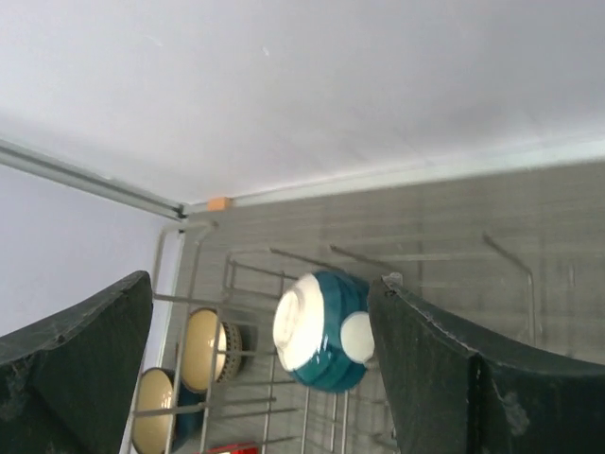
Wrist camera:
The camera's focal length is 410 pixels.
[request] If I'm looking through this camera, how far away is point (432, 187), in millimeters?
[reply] 459 mm.
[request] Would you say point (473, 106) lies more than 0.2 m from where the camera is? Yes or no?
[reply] Yes.
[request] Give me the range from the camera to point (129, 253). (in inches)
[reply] 29.4 in.
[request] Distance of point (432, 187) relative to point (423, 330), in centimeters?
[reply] 38.3 cm.
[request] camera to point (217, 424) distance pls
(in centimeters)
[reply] 56.5 cm.
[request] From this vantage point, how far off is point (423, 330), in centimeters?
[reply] 9.9 cm.
